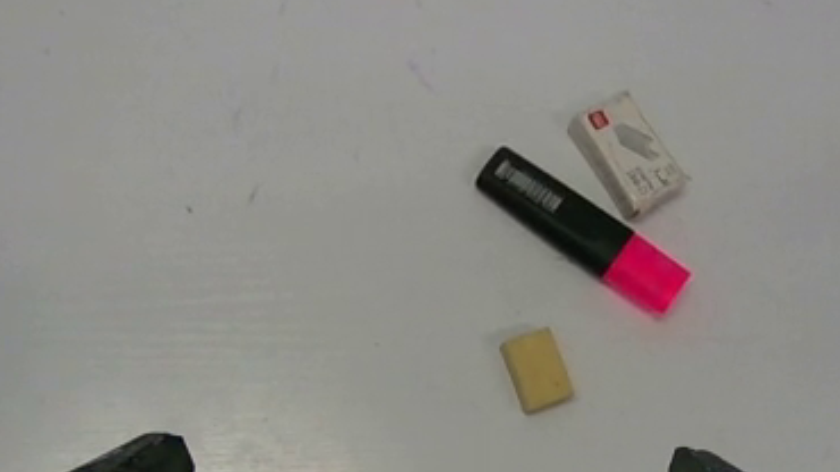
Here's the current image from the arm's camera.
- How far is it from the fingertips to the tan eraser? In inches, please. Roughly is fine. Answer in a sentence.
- The straight-line distance between the gripper tips and the tan eraser is 9 inches.
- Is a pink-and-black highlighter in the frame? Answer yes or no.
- yes
